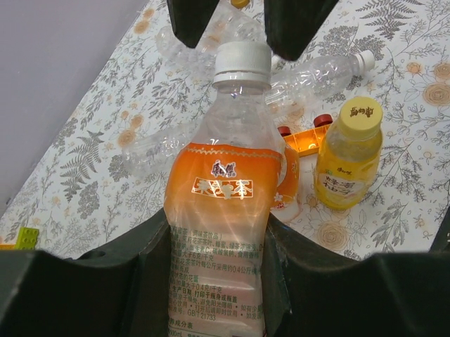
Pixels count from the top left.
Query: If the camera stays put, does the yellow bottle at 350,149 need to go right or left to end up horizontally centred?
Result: left
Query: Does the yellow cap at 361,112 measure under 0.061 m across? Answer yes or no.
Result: Yes
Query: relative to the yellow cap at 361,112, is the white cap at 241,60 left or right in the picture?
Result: left
